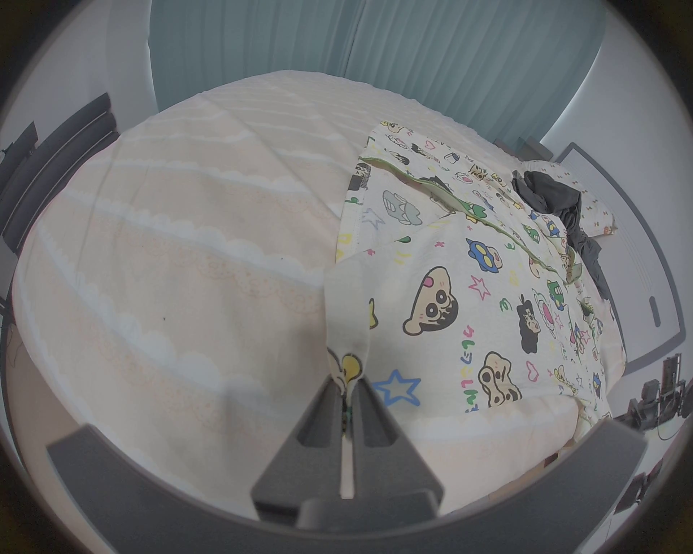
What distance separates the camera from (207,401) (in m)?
0.071

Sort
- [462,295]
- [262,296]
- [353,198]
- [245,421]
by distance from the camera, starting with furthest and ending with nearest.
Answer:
1. [353,198]
2. [462,295]
3. [262,296]
4. [245,421]

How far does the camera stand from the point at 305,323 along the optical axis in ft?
0.338

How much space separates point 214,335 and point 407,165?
291 mm

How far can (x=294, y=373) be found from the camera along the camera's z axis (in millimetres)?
89

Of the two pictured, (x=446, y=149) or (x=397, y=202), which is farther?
(x=446, y=149)

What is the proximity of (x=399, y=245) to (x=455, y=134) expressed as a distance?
70.3cm

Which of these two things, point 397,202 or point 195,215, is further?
point 397,202

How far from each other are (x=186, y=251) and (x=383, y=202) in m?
0.174

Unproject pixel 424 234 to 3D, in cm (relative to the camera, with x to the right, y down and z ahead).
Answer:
(7.2, -3.8, 16.0)

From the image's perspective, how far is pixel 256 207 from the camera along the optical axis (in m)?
0.137

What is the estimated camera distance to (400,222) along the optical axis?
0.168 meters

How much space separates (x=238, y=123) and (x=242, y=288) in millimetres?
279

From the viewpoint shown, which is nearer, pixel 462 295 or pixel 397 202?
pixel 462 295

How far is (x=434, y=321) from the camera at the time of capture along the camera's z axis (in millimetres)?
111

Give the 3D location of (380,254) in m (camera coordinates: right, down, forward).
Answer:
(0.025, -0.015, 0.130)

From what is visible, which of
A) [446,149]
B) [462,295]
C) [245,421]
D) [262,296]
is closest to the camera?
[245,421]

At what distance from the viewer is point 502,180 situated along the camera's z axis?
324 millimetres

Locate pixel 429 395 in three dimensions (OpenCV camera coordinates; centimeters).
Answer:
(5.1, 7.2, 9.6)

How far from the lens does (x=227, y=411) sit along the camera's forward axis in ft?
0.234

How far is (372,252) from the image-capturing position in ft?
0.427

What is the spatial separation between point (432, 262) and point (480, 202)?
0.213 metres

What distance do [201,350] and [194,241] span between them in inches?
3.05
